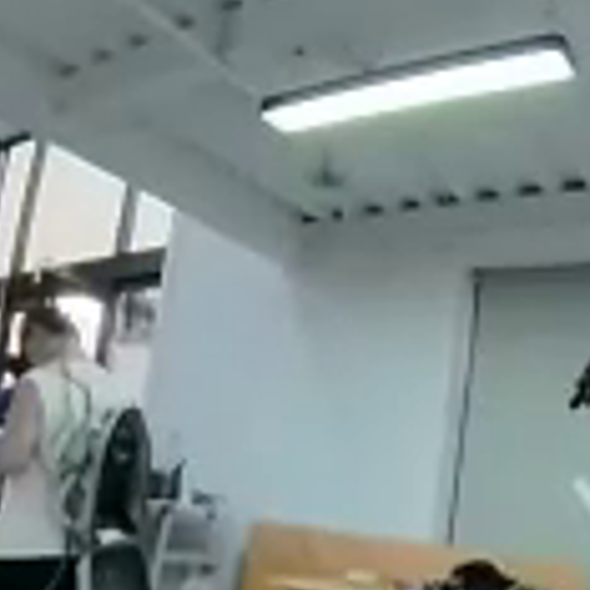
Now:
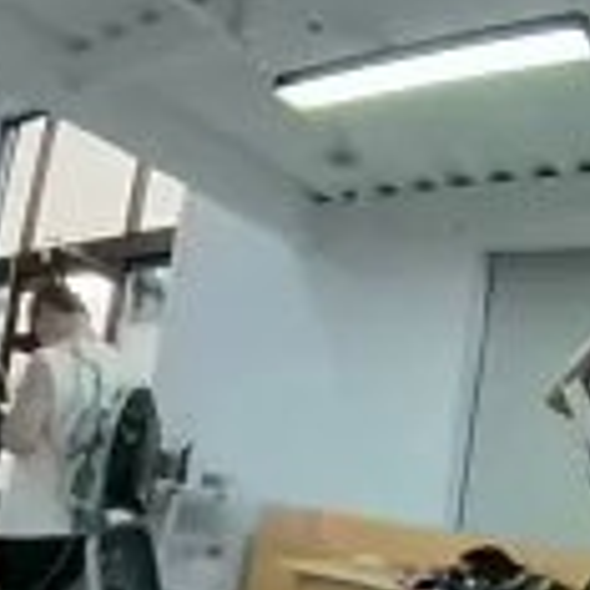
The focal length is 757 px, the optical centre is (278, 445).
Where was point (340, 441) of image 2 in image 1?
[330, 458]
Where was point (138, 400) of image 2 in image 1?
[128, 421]
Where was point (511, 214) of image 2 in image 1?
[497, 232]
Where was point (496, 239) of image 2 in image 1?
[482, 257]
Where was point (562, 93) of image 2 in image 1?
[544, 112]
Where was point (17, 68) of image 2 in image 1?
[6, 92]
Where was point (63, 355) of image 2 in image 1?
[52, 376]
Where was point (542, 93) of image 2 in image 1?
[524, 112]
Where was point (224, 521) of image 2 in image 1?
[216, 540]
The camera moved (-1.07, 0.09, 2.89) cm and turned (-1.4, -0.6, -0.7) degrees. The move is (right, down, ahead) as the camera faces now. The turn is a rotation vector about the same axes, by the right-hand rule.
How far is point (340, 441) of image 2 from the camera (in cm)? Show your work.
Match in image 1: (330, 458)
Lens distortion: small
Without the rotation = (330, 458) rotated by (1.4, 0.6, 0.7) degrees = (338, 440)
Parallax in x = 338 − 340 = -2 px, too small to triangulate
Depth ≈ 431.3 cm
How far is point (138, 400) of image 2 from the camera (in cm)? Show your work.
Match in image 1: (128, 421)
Lens distortion: small
Without the rotation = (128, 421) rotated by (1.4, 0.6, 0.7) degrees = (136, 401)
Parallax in x = 136 − 138 = -2 px, too small to triangulate
Depth ≈ 230.8 cm
